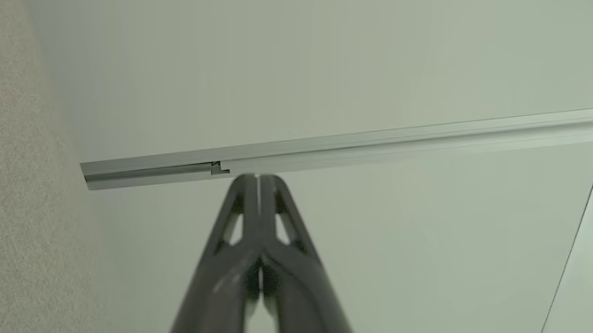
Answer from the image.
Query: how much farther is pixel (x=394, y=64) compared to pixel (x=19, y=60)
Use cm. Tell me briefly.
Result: Taking pixel (x=19, y=60) as the reference, pixel (x=394, y=64) is farther away by 27.4 cm.
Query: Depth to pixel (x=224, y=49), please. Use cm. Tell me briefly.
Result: Seen from the camera, pixel (x=224, y=49) lies at a depth of 53.9 cm.
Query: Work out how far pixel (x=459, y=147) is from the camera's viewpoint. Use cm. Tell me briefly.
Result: Pixel (x=459, y=147) is at a depth of 65.1 cm.
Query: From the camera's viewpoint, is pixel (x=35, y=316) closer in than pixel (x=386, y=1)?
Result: Yep
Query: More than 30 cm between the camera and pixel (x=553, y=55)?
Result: Yep
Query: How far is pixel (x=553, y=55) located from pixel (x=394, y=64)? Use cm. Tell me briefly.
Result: Pixel (x=553, y=55) and pixel (x=394, y=64) are 21.4 cm apart.
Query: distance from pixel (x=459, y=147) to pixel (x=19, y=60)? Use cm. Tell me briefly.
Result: The direct distance between pixel (x=459, y=147) and pixel (x=19, y=60) works out to 56.5 cm.
